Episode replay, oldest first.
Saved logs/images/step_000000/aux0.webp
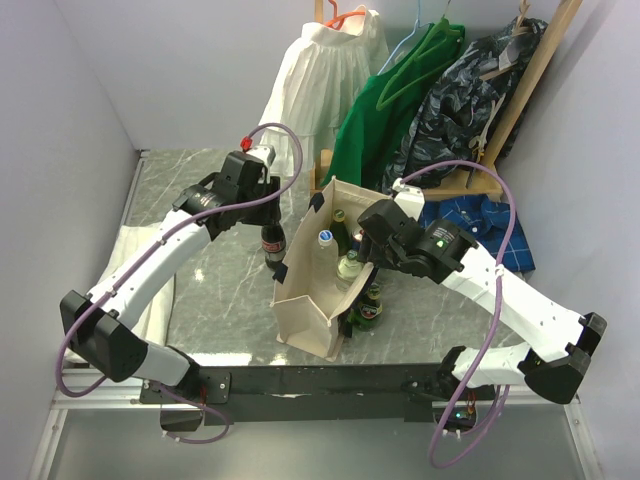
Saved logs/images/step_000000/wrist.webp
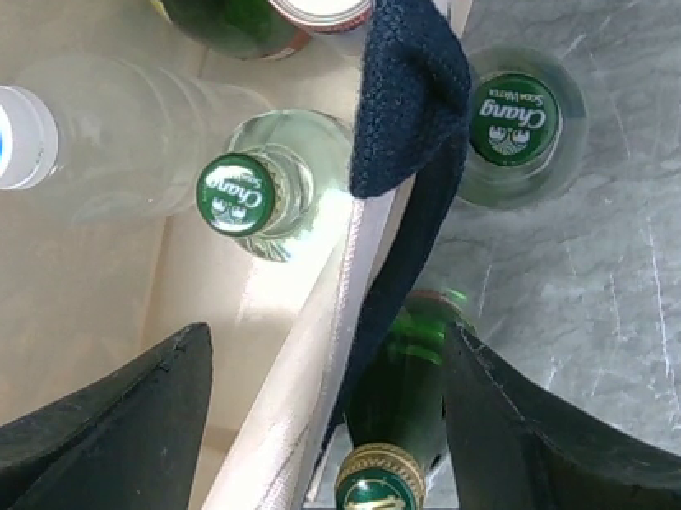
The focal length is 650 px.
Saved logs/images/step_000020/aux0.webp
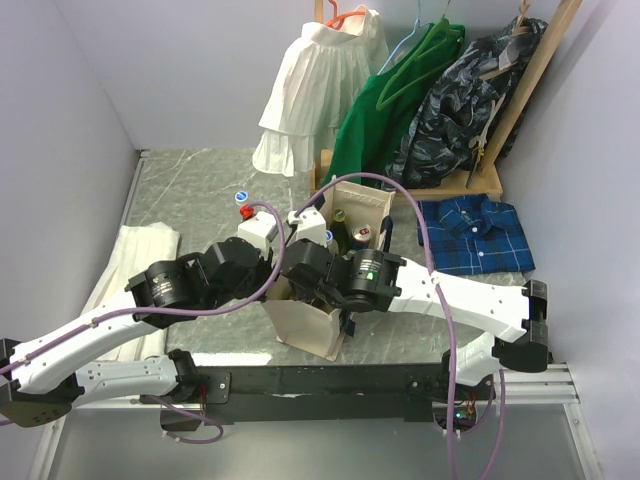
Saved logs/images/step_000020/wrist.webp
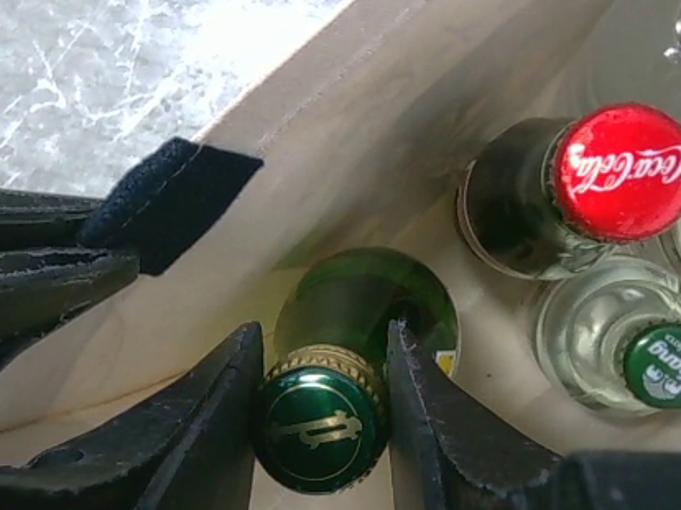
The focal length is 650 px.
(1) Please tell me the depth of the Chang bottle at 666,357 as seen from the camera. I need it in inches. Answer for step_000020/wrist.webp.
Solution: about 7.6 inches
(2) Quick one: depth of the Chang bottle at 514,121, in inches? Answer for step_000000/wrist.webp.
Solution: about 7.3 inches
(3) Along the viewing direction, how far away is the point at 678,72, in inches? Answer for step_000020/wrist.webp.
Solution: about 7.1 inches
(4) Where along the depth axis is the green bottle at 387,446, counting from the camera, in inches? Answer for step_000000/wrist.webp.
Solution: about 8.1 inches
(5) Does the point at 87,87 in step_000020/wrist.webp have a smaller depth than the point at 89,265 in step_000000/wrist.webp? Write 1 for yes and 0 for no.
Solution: 0
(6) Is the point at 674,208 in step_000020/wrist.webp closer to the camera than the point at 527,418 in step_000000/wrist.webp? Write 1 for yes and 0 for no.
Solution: 0
